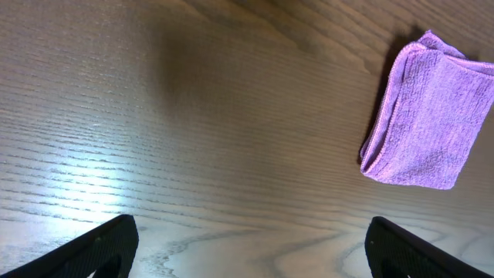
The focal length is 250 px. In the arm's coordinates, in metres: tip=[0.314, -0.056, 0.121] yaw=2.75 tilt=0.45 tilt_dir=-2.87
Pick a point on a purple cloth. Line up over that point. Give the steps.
Purple cloth: at (438, 99)
Going straight down, the gripper lands at: (193, 151)
Error right in the picture ≈ 0.265 m
Error up in the picture ≈ 0.045 m
Picture right, in the arm's axes = (cos(yaw), sin(yaw)) = (cos(2.75), sin(2.75)) = (-0.924, 0.382)
Picture up, in the arm's axes = (-sin(yaw), cos(yaw)) = (-0.382, -0.924)
Move = error right × picture right + error up × picture up = 0.265 × (-0.924, 0.382) + 0.045 × (-0.382, -0.924) = (-0.262, 0.060) m
Target = tip + move = (0.314, -0.056) + (-0.262, 0.060) = (0.052, 0.004) m
Distance to move = √((-0.262)² + 0.060²) = 0.269 m
Already lined up (within 0.02 m)? 0.269 ≥ 0.02, so no
